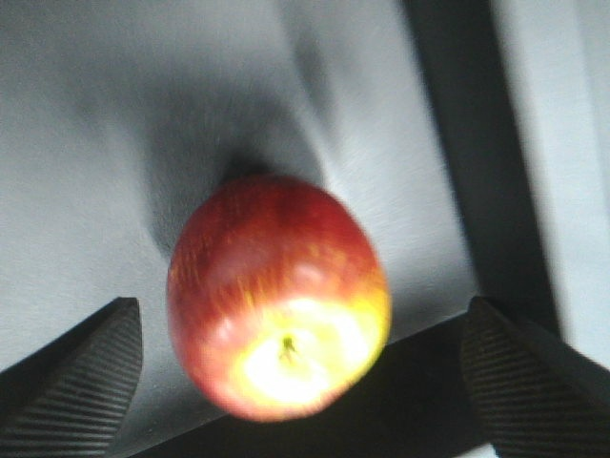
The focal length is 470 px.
The 3D distance between pixel (473,414) and pixel (550,258) comes to 7.7 cm.
The 3D distance between pixel (353,121) and pixel (72,152) comes to 11.1 cm.
The 3D distance between pixel (559,312) and pixel (135,57) comes to 17.7 cm.
The distance between the lens and pixel (340,182) is 20.2 cm.
Pixel (550,258) is at a depth of 15.5 cm.
Of pixel (559,312) and pixel (473,414), the one with the larger depth is pixel (473,414).
